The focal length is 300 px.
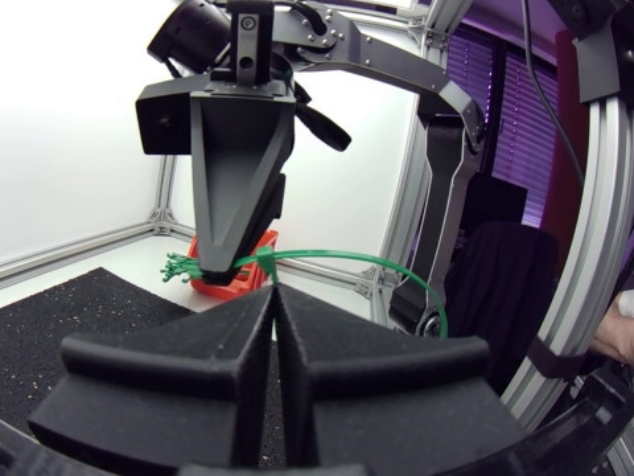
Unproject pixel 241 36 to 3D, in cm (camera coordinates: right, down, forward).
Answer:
(-3.2, -9.1, 11.0)

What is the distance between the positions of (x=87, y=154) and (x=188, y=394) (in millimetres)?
744

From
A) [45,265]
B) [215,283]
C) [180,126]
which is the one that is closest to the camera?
[215,283]

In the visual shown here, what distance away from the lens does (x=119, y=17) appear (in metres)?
0.445

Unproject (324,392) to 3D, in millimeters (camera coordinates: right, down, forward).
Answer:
(2, 22, 39)

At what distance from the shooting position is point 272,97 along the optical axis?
0.129 metres

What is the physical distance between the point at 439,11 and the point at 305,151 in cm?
53.1

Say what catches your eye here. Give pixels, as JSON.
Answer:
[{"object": "tie", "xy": [390, 263]}]

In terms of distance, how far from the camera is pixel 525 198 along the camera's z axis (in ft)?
5.195

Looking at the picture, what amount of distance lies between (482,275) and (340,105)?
2.386 ft

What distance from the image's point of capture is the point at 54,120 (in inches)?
15.78

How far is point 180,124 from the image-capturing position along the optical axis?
6.37 inches

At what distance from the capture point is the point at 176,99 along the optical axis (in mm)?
149

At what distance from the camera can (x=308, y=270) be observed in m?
0.843

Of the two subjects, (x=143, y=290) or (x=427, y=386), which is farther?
(x=143, y=290)

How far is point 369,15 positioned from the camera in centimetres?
66.2

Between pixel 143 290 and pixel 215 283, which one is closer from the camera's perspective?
pixel 215 283

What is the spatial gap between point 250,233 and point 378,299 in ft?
2.119
